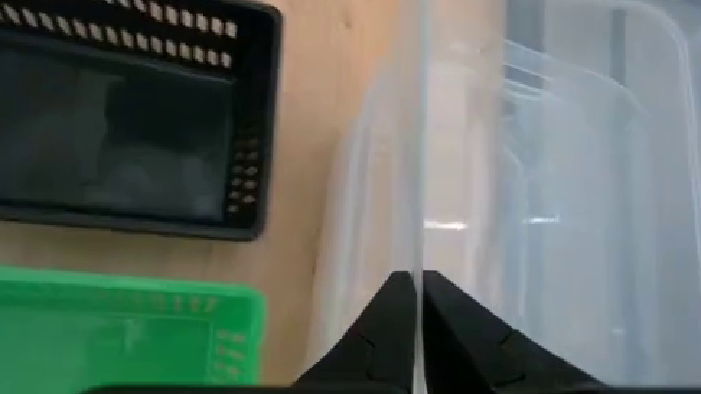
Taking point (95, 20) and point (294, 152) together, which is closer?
point (95, 20)

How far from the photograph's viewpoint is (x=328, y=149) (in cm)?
28.1

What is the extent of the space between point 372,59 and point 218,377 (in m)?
0.21

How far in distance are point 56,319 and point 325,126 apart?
6.62 inches

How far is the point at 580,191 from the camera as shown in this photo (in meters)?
0.28

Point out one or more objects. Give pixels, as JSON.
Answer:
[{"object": "clear basket wall", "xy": [419, 119]}]

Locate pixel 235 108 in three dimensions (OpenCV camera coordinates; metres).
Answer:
(-0.062, -0.047, 0.255)

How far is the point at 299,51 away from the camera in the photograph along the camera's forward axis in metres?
0.29

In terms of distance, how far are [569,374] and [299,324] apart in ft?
0.68

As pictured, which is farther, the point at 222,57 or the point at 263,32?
the point at 222,57

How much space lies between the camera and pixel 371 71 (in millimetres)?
301

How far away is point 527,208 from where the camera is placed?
10.42 inches

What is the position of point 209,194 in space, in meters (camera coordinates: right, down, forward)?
(-0.074, -0.001, 0.248)

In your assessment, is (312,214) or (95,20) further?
(312,214)

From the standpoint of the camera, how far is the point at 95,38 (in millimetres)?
236

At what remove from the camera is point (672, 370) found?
0.27 m

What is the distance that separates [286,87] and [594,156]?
0.643ft

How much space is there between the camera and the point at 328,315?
0.838 ft
